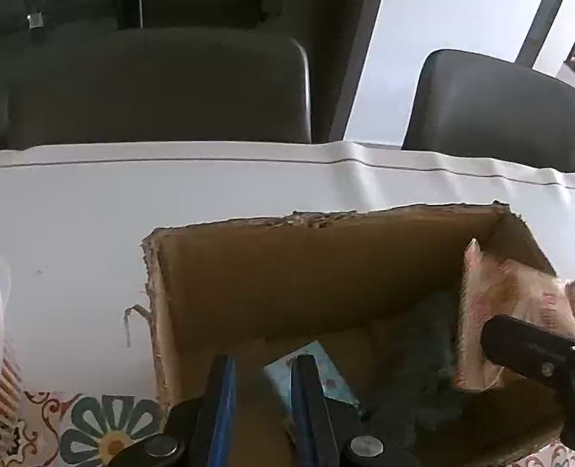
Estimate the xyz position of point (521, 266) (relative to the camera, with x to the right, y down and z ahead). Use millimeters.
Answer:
(105, 13, 166)

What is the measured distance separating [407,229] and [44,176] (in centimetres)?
39.3

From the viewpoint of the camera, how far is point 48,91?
413 mm

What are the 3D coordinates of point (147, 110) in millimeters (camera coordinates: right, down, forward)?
(-162, -146, 454)

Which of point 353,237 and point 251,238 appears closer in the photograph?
point 251,238

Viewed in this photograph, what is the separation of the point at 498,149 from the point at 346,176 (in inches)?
11.62

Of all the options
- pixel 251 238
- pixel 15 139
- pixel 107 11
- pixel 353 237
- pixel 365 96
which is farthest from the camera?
pixel 365 96

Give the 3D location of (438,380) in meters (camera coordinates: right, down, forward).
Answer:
(0.100, 0.094, 0.247)

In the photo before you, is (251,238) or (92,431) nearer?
(251,238)

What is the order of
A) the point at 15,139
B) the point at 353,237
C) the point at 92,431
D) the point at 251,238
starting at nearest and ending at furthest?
the point at 251,238, the point at 353,237, the point at 92,431, the point at 15,139

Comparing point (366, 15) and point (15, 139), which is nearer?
point (15, 139)

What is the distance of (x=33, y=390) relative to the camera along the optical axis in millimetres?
271

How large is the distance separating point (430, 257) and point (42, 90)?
0.449 m

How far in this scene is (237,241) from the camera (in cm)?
21.2

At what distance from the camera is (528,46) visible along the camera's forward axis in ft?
8.206

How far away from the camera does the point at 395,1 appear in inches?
44.44

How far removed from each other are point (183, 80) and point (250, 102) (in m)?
0.082

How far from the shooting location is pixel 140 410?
281 mm

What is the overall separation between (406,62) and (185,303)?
4.388 feet

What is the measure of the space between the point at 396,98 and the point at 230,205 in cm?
121.4

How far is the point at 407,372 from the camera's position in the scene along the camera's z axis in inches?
10.47

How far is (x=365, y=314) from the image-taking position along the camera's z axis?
1.052ft

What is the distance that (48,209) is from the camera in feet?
1.268
